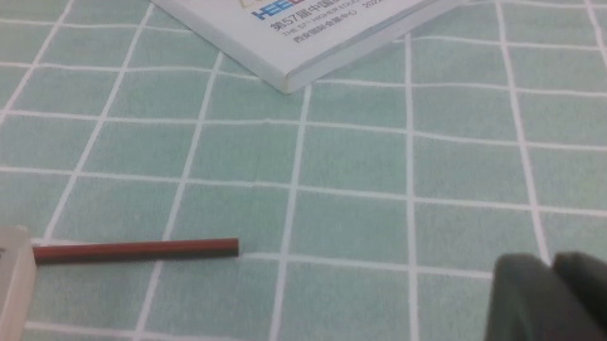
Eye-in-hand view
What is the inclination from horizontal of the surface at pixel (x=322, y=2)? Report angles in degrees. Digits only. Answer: 1
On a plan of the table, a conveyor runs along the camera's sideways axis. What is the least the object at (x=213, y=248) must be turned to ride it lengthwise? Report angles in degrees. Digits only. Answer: 5
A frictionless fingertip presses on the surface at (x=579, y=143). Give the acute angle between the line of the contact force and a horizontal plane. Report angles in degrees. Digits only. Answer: 90
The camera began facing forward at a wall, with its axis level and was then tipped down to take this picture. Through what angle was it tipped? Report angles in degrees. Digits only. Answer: 42
